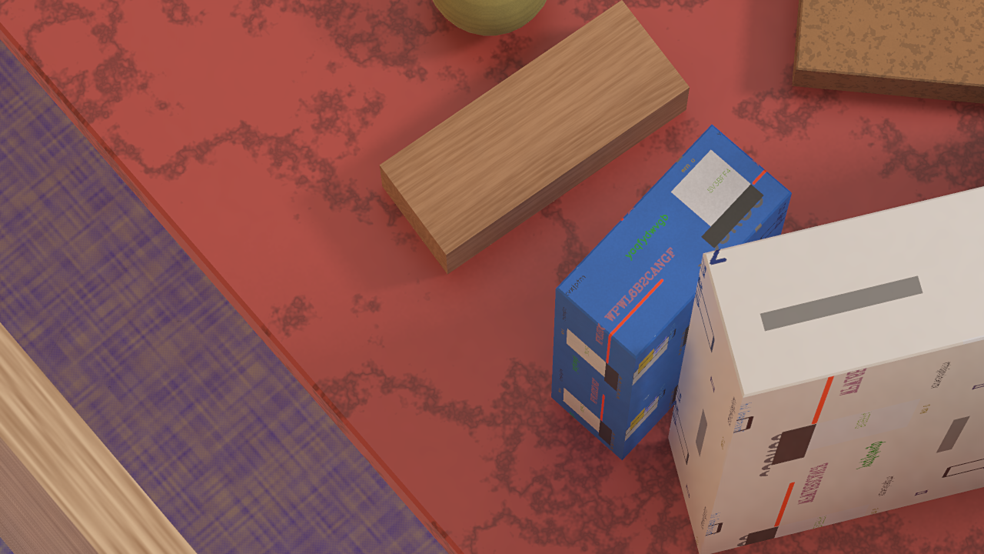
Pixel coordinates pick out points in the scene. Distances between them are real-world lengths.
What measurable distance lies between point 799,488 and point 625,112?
0.20 metres

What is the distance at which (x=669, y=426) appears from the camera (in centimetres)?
145.9

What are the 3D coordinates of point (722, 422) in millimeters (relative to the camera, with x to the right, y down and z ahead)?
(85, 54, 1245)

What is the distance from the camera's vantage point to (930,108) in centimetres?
149.8

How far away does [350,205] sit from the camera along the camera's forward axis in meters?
1.49

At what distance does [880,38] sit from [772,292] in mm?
332

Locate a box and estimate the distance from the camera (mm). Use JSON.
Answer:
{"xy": [653, 288], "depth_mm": 1292}

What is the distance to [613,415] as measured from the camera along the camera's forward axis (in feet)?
4.58

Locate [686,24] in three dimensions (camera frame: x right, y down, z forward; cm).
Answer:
(8.8, -11.4, 150.9)

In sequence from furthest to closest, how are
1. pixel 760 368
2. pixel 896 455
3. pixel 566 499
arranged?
pixel 566 499 > pixel 896 455 > pixel 760 368

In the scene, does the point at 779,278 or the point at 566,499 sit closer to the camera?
the point at 779,278

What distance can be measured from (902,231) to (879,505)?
272 millimetres

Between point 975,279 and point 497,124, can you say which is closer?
point 975,279

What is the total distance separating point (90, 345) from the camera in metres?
2.21

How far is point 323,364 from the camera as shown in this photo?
1.47 m

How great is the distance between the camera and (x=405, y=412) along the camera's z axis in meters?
1.46

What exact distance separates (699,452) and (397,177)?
203 millimetres

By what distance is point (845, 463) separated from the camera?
1325 mm
